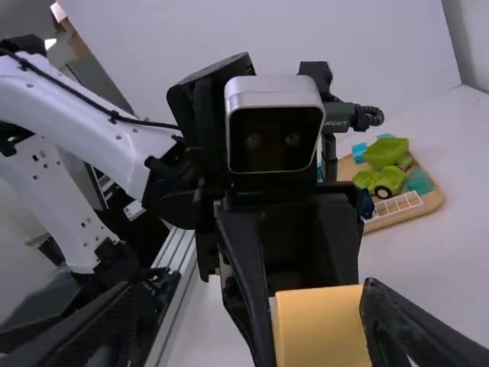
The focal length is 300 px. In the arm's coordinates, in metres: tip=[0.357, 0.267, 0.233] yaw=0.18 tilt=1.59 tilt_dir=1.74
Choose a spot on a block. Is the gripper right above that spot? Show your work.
Block: pixel (321, 329)
Spot straight below the gripper: (271, 329)
Gap right in the picture: about 0.016 m
Gap up in the picture: about -0.004 m
Picture right, in the arm's axes = (cos(yaw), sin(yaw)) = (cos(0.18), sin(0.18)) = (0.984, 0.179)
Picture up, in the arm's axes = (-sin(yaw), cos(yaw)) = (-0.179, 0.984)
Move = gap right * picture right + gap up * picture up = 0.016 * (0.984, 0.179) + (-0.004) * (-0.179, 0.984) = (0.016, -0.001) m
Target = tip + move = (0.357, 0.267) + (0.016, -0.001) = (0.373, 0.266) m
Length of the move = sqrt(0.016^2 + (-0.001)^2) = 0.016 m
Lined up (within 0.02 m)? 0.016 < 0.02, so yes
